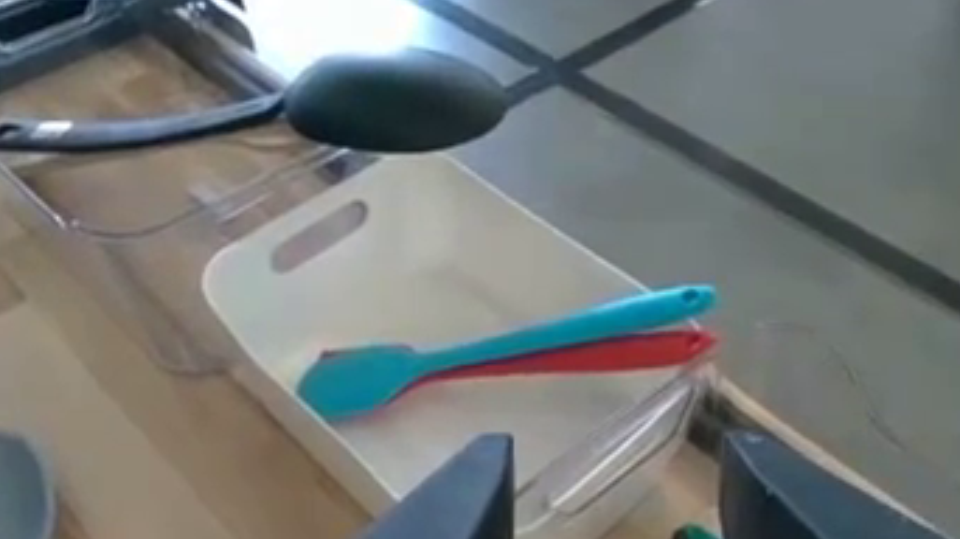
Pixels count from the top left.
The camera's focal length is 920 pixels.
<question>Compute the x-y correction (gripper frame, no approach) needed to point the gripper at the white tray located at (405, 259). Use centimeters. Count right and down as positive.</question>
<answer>[-8.6, 8.3]</answer>
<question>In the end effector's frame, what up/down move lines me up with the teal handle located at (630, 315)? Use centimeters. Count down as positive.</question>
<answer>7.5</answer>
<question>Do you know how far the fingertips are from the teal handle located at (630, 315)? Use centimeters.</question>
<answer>27.4</answer>
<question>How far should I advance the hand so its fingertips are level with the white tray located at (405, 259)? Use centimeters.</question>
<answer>36.9</answer>
